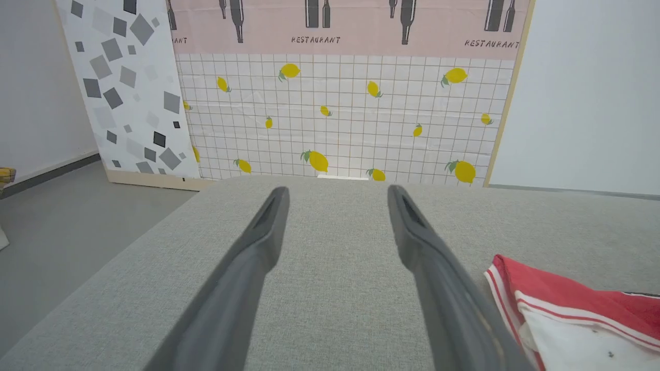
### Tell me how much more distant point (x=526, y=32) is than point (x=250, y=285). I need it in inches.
Depth difference is 28.1 inches.

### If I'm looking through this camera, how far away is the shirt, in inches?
Roughly 9.1 inches.

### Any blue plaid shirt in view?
No

